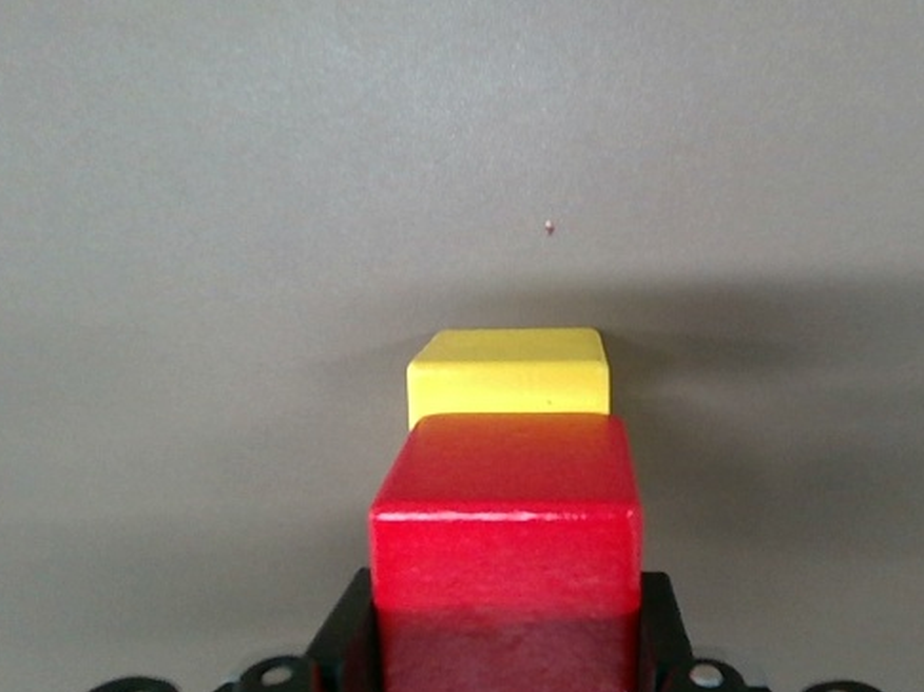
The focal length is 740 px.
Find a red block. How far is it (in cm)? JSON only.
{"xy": [506, 561], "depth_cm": 13.4}
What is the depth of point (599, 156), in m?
0.214
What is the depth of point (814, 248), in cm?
21.9
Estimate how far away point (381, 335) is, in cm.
22.5
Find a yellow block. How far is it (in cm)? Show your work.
Position in the image: (510, 377)
Edge pixels: (408, 380), (609, 366)
Apparent size = √((609 − 408)² + (380 − 366)²) = 201 px
Actual size ≈ 4.8 cm
Depth = focal length × actual size ÷ apparent size = 740 × 4.8 ÷ 201 = 17.7 cm
